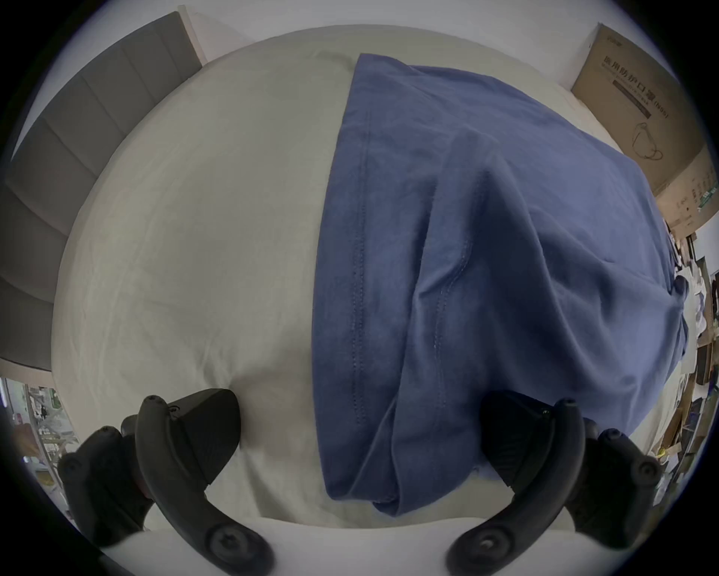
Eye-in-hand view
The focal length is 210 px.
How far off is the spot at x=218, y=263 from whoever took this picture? about 95 millimeters
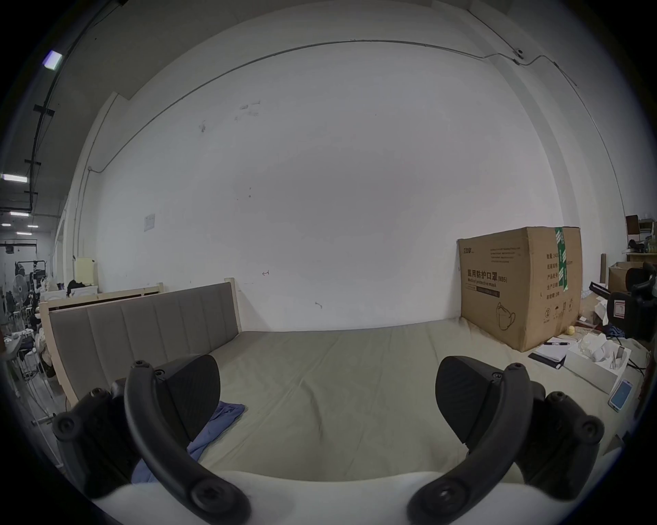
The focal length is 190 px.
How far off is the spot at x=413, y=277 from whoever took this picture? about 1105 millimeters
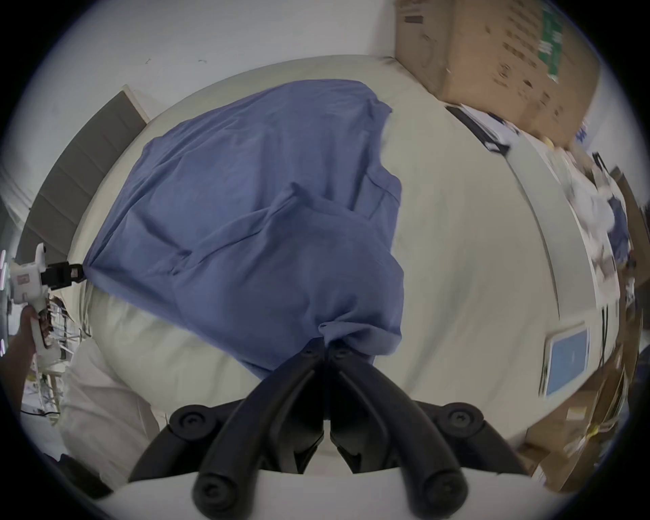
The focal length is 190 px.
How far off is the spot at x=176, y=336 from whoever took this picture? about 148 millimeters
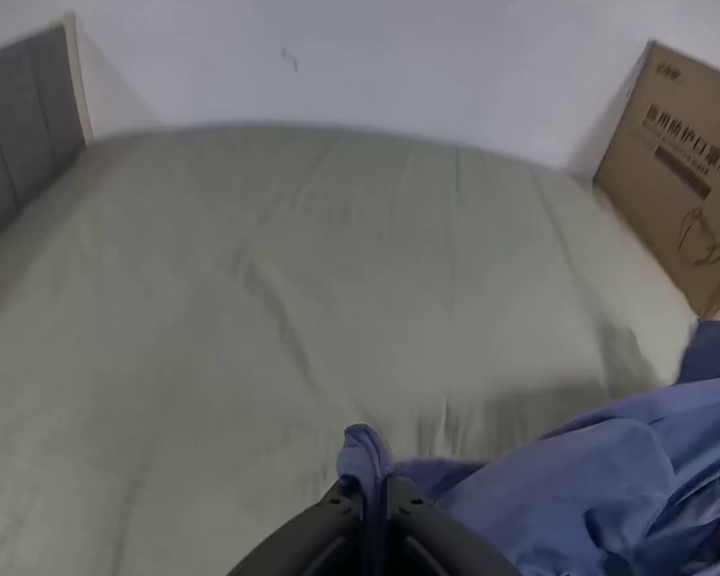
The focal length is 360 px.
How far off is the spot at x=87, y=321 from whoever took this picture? about 358 millimeters
